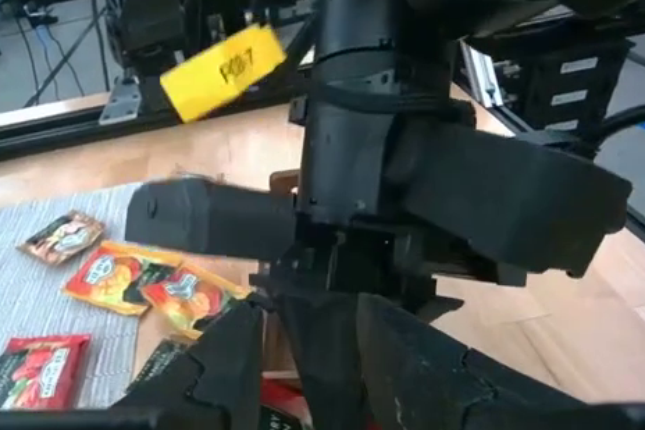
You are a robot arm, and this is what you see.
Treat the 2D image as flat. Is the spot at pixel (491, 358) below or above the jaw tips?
The spot at pixel (491, 358) appears below the jaw tips in the 2D image.
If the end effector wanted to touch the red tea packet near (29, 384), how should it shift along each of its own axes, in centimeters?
It's 16.1cm left, 13.7cm down and 13.9cm forward in the gripper's frame.
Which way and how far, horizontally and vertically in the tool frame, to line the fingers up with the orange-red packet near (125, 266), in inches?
The gripper should go 4.8in left and 3.8in down.
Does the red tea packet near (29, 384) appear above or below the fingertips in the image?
In the image, the red tea packet near (29, 384) is below the fingertips.
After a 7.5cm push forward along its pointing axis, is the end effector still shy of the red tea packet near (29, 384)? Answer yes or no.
Yes.
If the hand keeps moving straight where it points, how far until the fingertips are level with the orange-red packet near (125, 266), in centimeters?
The orange-red packet near (125, 266) is 23.5cm ahead.
